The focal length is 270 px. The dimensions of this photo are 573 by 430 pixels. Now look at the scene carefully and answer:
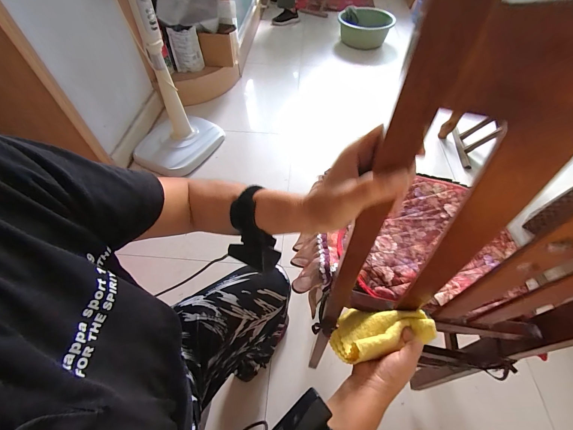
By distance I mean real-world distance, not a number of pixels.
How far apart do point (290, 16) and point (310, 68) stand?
44.9cm

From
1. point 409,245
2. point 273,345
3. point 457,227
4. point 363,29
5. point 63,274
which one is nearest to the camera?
point 63,274

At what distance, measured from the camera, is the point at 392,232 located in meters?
0.612

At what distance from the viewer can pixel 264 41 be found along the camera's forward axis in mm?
2011

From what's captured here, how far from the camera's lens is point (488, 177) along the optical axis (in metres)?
0.201

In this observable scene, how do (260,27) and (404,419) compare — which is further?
(260,27)

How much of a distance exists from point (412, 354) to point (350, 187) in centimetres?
26.4

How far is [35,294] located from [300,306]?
0.758 m

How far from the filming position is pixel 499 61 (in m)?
0.138

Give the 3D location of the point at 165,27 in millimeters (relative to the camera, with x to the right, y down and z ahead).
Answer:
(-593, -914, 1316)

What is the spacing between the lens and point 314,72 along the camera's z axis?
202.7 centimetres

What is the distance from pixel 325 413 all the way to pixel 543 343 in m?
0.348

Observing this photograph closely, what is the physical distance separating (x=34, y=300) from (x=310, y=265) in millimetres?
447

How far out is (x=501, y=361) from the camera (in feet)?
1.548

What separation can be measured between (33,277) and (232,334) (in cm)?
38.1

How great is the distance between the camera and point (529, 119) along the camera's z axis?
16.0cm

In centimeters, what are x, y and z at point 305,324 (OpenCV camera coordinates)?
(6.1, 34.6, 85.4)

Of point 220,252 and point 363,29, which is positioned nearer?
point 220,252

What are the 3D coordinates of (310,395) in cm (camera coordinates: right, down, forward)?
(2.8, 20.9, 31.3)

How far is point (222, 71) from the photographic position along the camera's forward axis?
1527 mm

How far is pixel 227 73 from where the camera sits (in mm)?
1516

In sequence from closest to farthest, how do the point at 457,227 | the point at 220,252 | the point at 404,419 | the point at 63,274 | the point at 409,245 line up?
the point at 63,274, the point at 457,227, the point at 409,245, the point at 404,419, the point at 220,252

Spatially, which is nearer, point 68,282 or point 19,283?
point 19,283
